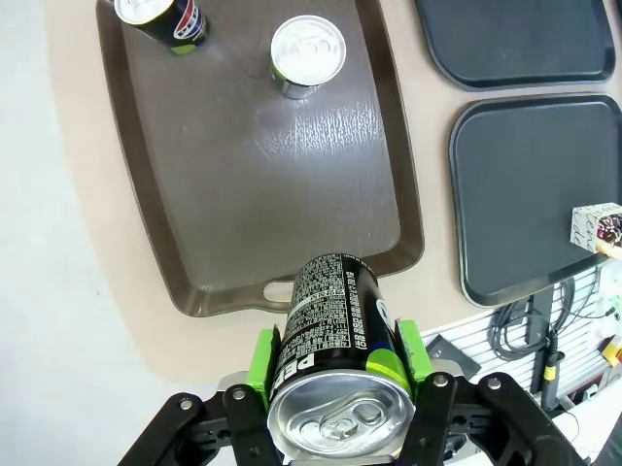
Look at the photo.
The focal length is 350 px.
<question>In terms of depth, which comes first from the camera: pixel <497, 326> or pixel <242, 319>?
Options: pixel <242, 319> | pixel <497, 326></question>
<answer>pixel <242, 319></answer>
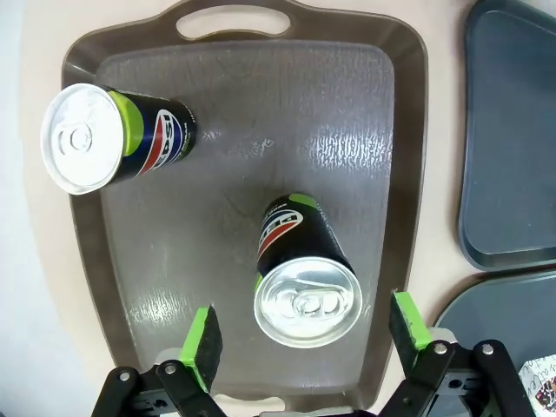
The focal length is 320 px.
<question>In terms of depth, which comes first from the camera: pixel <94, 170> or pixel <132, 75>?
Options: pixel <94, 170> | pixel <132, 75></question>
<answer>pixel <94, 170></answer>
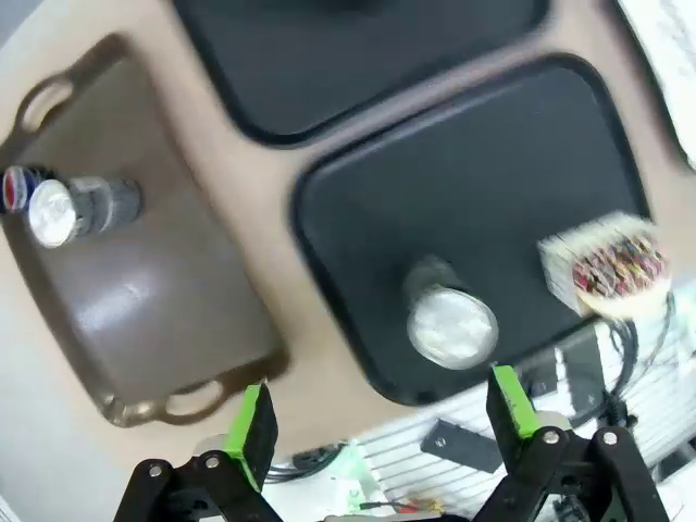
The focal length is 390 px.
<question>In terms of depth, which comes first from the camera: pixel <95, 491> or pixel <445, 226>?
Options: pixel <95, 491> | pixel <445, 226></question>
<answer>pixel <445, 226></answer>
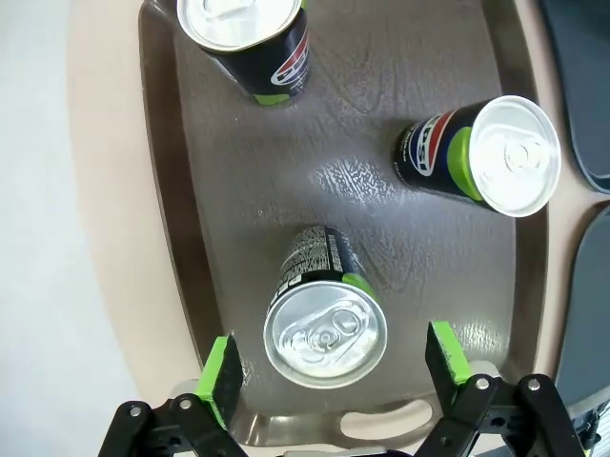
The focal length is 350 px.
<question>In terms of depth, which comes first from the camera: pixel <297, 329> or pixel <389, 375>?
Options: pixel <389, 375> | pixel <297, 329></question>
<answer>pixel <297, 329></answer>
